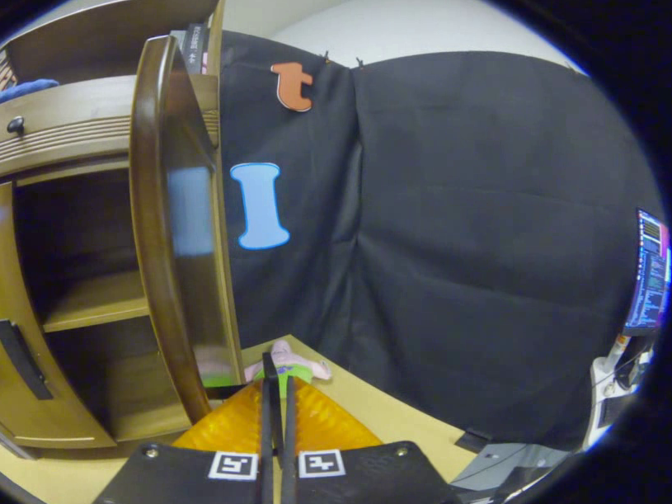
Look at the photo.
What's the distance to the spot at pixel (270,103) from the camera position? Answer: 748 mm
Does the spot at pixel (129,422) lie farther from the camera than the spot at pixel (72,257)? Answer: no
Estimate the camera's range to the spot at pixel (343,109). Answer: 974 mm
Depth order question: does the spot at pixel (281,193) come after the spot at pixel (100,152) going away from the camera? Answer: yes
